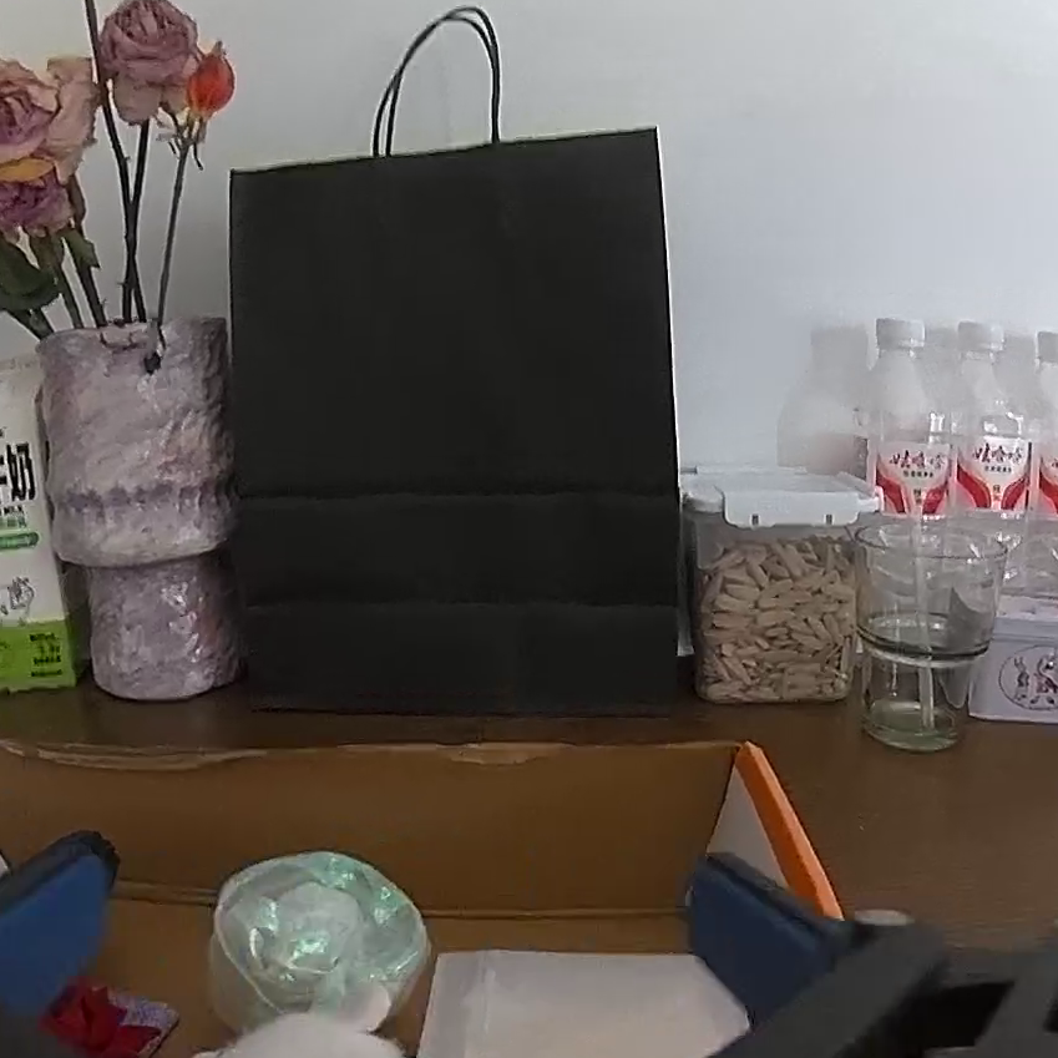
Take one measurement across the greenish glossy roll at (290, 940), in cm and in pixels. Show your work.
True size ~ 6.4 cm
Opposite edges: (208, 945), (428, 932)
Apparent size = sqrt((428 - 208)**2 + (945 - 932)**2) = 220 px
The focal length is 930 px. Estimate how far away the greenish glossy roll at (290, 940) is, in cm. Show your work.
Distance = focal length * true size / apparent size = 930 * 6.4 / 220 = 27.1 cm
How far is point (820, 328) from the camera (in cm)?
54.0
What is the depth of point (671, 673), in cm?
51.0
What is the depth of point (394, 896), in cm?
26.9
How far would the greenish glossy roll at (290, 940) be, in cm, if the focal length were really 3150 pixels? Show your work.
Distance = focal length * true size / apparent size = 3150 * 6.4 / 220 = 91.6 cm
